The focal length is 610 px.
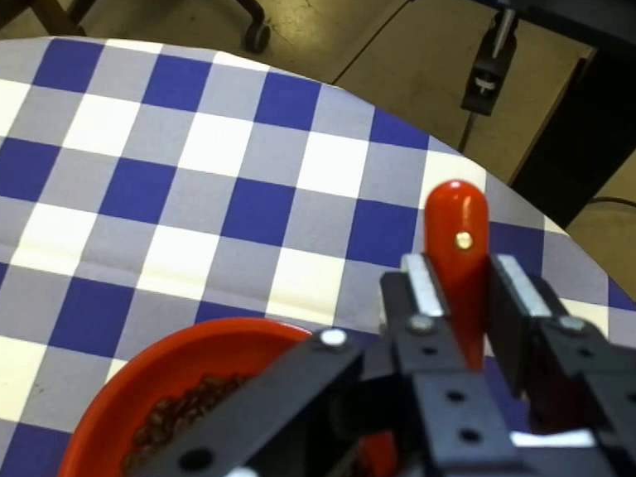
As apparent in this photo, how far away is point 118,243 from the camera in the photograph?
1.279 ft

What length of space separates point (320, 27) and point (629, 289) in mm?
887

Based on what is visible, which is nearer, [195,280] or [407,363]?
[407,363]

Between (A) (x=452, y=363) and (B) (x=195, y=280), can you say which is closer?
(A) (x=452, y=363)

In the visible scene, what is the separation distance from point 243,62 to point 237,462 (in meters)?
0.393

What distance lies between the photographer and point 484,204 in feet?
0.558

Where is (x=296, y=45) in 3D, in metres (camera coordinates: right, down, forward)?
(-0.050, -0.443, 1.393)

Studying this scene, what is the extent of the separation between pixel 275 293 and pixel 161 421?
3.92 inches

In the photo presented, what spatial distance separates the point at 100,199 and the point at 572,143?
0.450 m

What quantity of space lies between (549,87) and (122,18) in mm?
990

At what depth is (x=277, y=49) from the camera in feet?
4.558

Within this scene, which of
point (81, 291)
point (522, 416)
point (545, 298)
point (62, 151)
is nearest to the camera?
point (545, 298)

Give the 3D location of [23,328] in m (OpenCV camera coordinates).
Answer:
(-0.174, 0.053, 0.370)

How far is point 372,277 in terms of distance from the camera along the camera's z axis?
375 millimetres

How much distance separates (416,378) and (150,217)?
1.056 ft

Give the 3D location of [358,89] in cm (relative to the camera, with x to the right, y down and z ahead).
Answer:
(9.1, -32.9, 133.4)

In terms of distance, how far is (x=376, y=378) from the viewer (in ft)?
0.392

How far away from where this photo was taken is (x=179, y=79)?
44.1 centimetres

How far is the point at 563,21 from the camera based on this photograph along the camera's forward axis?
0.370 metres

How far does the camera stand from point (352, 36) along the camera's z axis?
140.6cm

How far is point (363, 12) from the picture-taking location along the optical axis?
144.1 centimetres

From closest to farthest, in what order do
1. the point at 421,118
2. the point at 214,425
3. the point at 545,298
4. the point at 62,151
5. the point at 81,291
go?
the point at 214,425
the point at 545,298
the point at 81,291
the point at 62,151
the point at 421,118

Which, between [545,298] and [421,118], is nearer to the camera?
[545,298]
